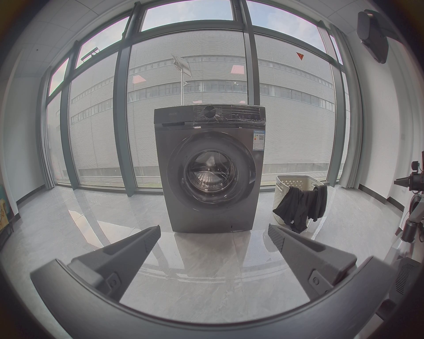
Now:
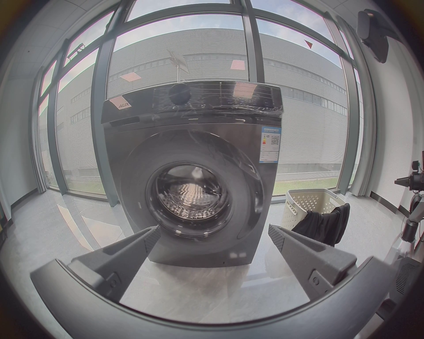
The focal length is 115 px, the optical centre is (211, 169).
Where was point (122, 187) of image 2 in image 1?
[168, 165]
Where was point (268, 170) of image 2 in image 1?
[258, 155]
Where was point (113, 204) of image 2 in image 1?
[131, 194]
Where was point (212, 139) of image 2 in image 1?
[226, 137]
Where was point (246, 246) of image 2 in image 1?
[247, 210]
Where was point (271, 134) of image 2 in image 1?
[259, 134]
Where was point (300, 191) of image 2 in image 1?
[287, 177]
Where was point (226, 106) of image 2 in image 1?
[234, 119]
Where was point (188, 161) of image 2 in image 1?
[212, 149]
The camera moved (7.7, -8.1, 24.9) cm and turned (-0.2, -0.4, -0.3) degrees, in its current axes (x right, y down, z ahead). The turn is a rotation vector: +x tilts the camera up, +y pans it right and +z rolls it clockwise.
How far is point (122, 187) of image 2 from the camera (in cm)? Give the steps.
Same point in image 1: (168, 165)
Lens distortion: too large to triangulate
Depth by eye ≈ 31.6 cm
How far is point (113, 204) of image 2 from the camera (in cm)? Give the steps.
Same point in image 1: (131, 194)
Lens distortion: too large to triangulate
Depth by eye ≈ 99.8 cm
